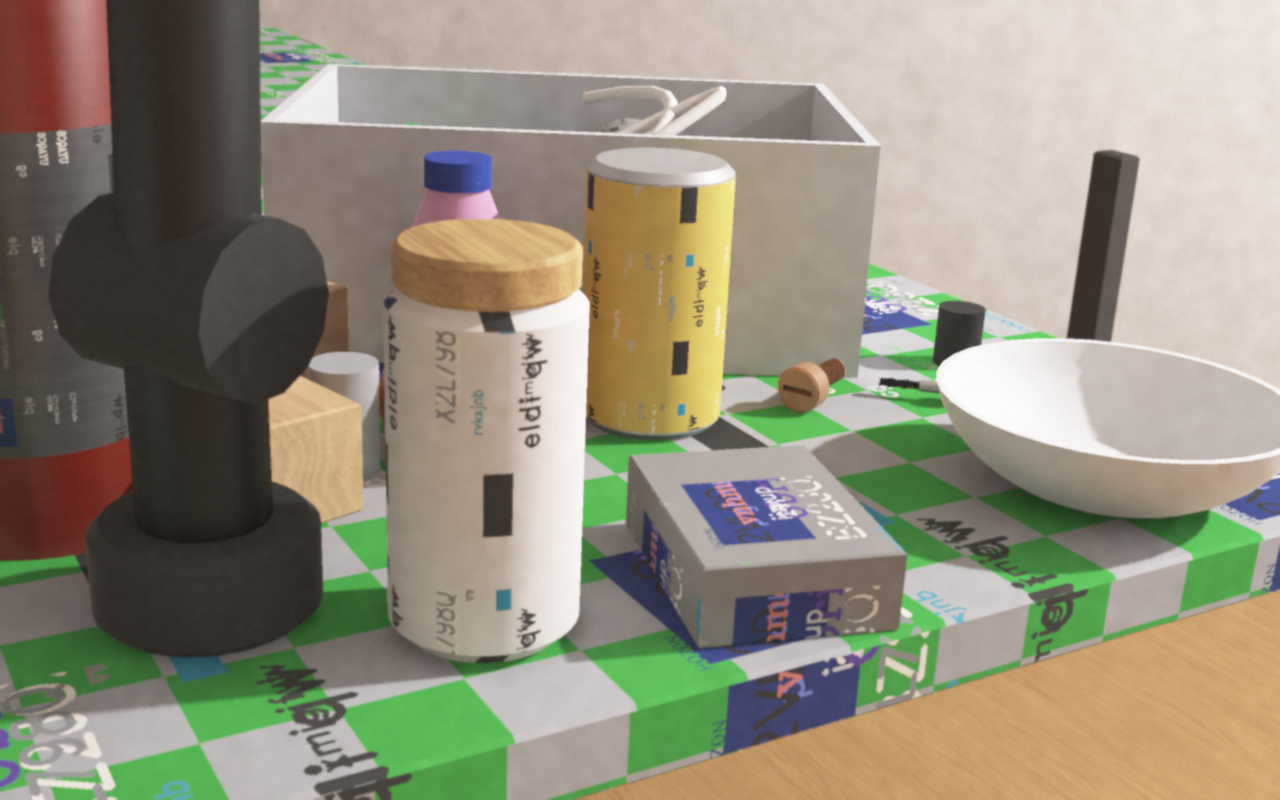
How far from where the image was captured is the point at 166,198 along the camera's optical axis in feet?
1.494

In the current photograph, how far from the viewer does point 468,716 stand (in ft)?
1.534

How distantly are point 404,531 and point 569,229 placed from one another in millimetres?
298

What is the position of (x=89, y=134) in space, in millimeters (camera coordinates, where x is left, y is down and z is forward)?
(187, -90, 518)

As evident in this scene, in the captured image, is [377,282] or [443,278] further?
[377,282]

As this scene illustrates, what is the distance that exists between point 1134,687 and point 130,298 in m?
1.893

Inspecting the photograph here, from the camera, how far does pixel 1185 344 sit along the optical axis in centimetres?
292.3

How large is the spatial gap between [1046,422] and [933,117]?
2277mm

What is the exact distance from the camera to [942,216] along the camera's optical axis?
2.943 meters

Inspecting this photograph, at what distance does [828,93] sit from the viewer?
896mm

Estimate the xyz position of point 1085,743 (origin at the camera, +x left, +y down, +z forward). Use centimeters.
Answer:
(-57.4, 44.2, 196.4)

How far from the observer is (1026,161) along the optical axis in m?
2.875

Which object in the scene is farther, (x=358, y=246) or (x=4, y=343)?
(x=358, y=246)

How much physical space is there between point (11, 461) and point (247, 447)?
0.349 ft

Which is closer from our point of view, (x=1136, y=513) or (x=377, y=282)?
(x=1136, y=513)

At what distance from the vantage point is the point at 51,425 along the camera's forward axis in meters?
0.538

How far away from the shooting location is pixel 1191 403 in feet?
2.285
